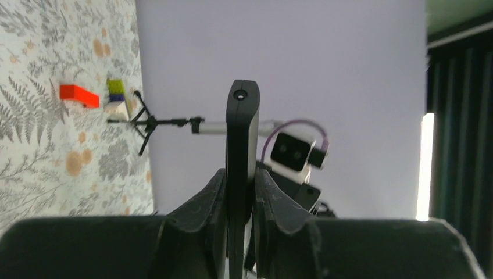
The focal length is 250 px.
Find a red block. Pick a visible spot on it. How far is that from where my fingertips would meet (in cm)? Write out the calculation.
Where the fingertips would meet: pixel (243, 173), depth ≈ 14.9 cm
Red block: pixel (72, 92), depth ≈ 42.0 cm
Forward = object depth - fingertip depth = 42.0 - 14.9 = 27.1 cm
Right of the fingertips ≈ -29.4 cm
Down from the fingertips ≈ -10.3 cm
Total distance = √(forward² + right² + down²) = √(27.1² + (-29.4)² + (-10.3)²) = 41.3 cm
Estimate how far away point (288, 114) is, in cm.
84.4
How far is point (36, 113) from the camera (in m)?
0.370
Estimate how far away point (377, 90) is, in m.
0.836
